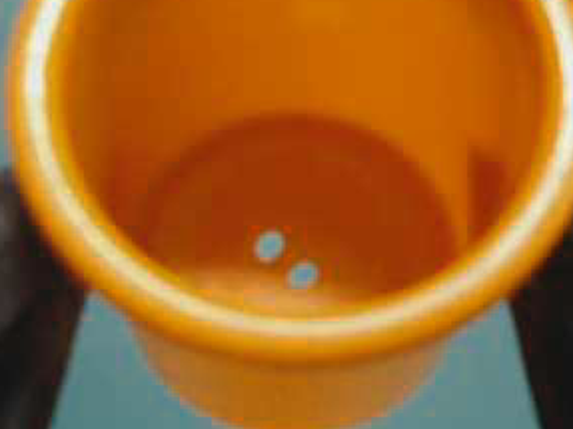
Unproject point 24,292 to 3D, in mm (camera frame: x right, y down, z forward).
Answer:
(-27, 8, 130)

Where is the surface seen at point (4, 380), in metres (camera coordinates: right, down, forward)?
(-0.030, 0.018, 0.138)

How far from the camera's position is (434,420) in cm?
28.0

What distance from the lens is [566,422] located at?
0.437 feet

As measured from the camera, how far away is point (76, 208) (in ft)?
0.366

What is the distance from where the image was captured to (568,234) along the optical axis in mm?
123

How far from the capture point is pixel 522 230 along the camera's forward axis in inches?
4.42

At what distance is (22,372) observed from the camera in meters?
0.138

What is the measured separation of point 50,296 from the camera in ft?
0.462

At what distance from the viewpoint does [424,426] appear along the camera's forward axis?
0.919ft

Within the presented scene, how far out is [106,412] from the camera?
28.0 cm
